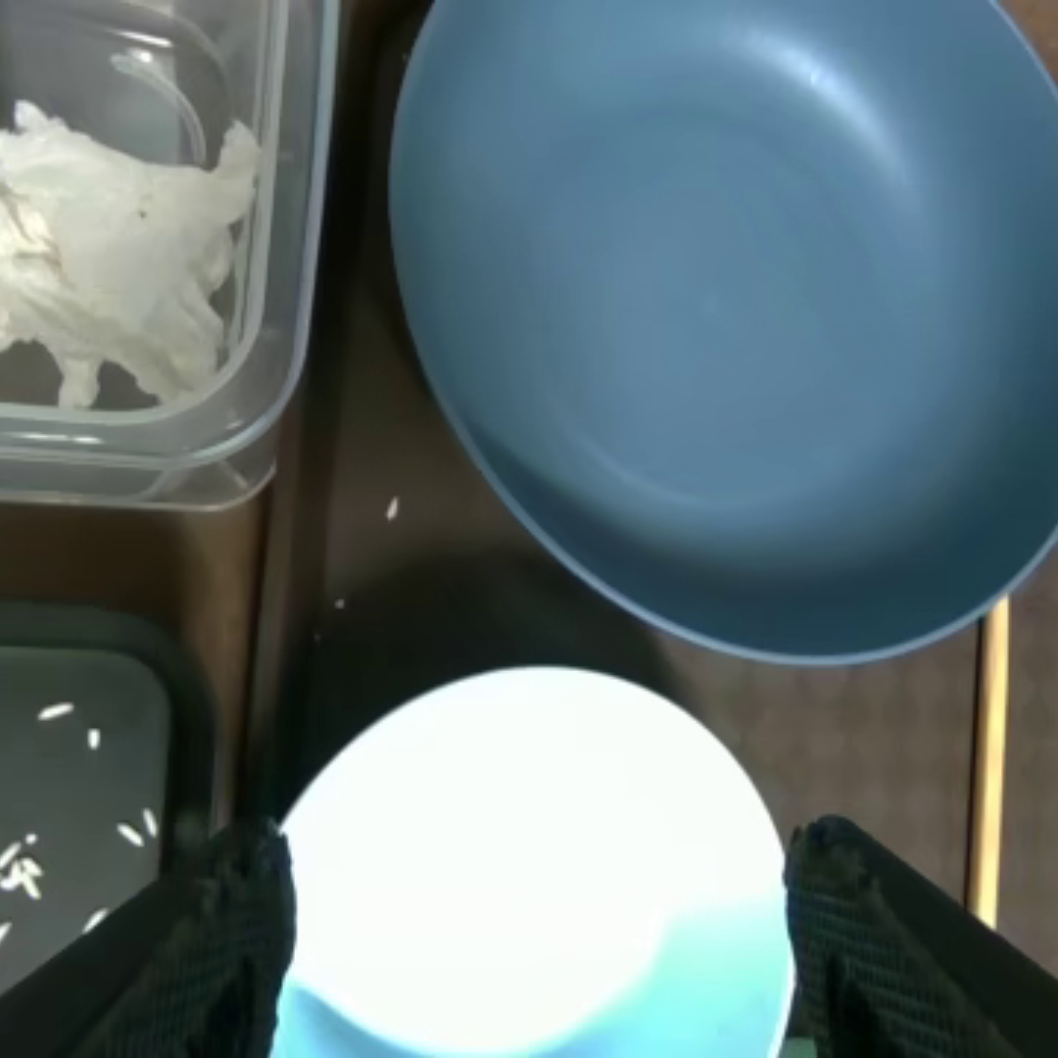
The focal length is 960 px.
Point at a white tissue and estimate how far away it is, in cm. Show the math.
Location: (16, 236)
Opposite edges: (0, 350), (22, 104)
Size in pixels = √((22 − 0)² + (350 − 104)²) = 247 px
Real size ≈ 4.9 cm
Distance = focal length × real size ÷ size in pixels = 960 × 4.9 ÷ 247 = 19.0 cm
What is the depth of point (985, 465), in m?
0.26
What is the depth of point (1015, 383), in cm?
27.0
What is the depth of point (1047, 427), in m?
0.26
